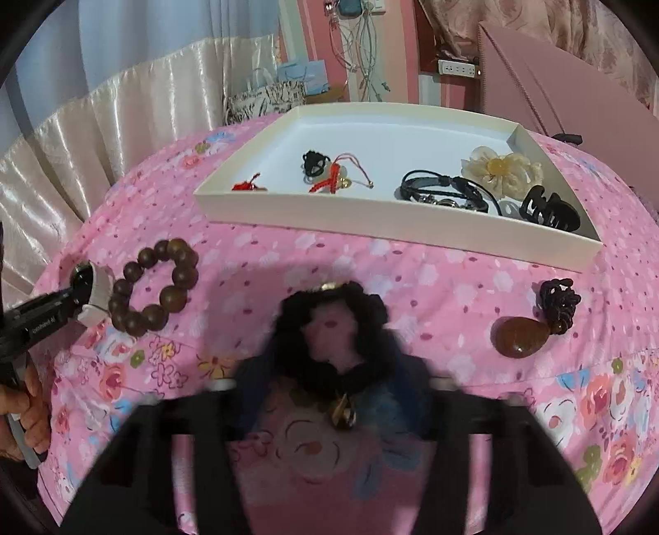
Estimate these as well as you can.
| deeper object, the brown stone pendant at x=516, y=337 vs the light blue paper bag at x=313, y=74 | light blue paper bag |
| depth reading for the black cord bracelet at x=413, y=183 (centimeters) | 19.7 |
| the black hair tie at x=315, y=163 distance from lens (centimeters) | 22.6 |
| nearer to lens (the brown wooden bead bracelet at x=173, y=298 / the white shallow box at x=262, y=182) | brown wooden bead bracelet |
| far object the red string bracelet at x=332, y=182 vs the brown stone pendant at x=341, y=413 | red string bracelet |
